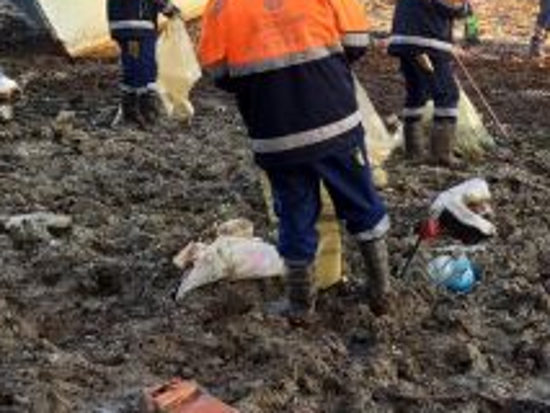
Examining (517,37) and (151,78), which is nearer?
(151,78)

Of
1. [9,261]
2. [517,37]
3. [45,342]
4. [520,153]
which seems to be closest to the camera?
[45,342]

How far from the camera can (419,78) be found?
7.89m

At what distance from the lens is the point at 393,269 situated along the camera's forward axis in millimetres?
5909

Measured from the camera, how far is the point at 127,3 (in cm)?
885

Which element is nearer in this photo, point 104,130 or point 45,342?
point 45,342

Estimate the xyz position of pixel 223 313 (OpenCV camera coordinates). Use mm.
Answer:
(-223, 479, 5409)

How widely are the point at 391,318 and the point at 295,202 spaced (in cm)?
67

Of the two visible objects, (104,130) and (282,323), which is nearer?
(282,323)

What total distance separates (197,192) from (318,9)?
244 centimetres

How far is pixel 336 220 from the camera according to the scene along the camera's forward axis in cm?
558

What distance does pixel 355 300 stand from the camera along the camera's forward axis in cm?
550

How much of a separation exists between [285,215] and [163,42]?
409cm

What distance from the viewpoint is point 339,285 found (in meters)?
5.63

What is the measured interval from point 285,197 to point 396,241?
1263mm

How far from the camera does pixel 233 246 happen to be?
18.6 feet

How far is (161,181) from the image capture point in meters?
7.46

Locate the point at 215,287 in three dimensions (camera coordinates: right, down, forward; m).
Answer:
(-0.27, 0.38, 5.61)

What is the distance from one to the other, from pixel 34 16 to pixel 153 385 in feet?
25.6

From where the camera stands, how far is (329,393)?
4.66 metres

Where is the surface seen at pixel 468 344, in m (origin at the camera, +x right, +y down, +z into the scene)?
(0.81, 0.58, 4.92)

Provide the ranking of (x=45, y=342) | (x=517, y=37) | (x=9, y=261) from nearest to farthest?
(x=45, y=342) < (x=9, y=261) < (x=517, y=37)

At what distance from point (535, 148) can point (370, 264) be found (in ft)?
10.8
